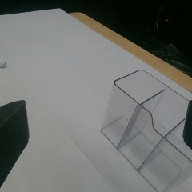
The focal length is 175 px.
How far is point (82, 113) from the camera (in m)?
0.306
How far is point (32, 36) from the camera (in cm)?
49.0
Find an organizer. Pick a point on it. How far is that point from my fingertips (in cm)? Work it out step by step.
Where the fingertips would meet: at (100, 106), depth ≈ 11.2 cm
Organizer: at (145, 128), depth ≈ 19.7 cm
Ahead = object depth − fingertip depth = 19.7 − 11.2 = 8.5 cm
Right of the fingertips ≈ 5.8 cm
Down from the fingertips ≈ 3.0 cm
Distance = √(ahead² + right² + down²) = √(8.5² + 5.8² + 3.0²) = 10.7 cm
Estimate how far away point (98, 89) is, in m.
0.358
